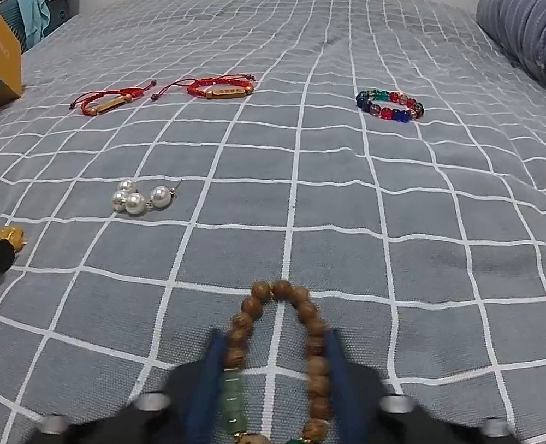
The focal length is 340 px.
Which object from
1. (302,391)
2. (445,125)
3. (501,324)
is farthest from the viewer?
(445,125)

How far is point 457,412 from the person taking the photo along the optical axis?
9.8cm

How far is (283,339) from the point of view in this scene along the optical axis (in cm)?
12.2

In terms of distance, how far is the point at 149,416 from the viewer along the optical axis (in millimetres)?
66

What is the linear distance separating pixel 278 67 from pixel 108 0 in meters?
1.20

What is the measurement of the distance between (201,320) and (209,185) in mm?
89

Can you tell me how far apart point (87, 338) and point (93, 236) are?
0.07 m

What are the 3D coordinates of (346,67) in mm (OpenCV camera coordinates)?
(93, -202, 397)

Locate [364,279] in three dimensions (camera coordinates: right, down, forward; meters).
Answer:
(0.041, 0.025, 0.144)

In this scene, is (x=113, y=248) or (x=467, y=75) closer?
(x=113, y=248)

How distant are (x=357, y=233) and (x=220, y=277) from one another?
70mm

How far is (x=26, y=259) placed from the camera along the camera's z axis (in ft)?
0.52

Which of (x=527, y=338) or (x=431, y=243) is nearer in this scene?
(x=527, y=338)

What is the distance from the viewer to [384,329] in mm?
127

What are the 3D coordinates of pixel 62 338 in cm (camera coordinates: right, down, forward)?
(-9.1, 4.8, 11.8)

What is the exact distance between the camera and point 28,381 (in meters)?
0.10

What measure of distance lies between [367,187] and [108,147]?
0.19m

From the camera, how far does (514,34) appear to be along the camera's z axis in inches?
22.10

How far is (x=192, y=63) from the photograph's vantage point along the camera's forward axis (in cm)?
42.5

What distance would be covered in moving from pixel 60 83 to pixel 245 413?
0.56m

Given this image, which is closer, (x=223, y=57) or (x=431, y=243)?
(x=431, y=243)

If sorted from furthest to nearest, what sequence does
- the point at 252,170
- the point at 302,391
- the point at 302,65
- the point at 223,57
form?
the point at 223,57 > the point at 302,65 > the point at 252,170 > the point at 302,391

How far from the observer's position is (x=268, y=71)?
1.219 ft
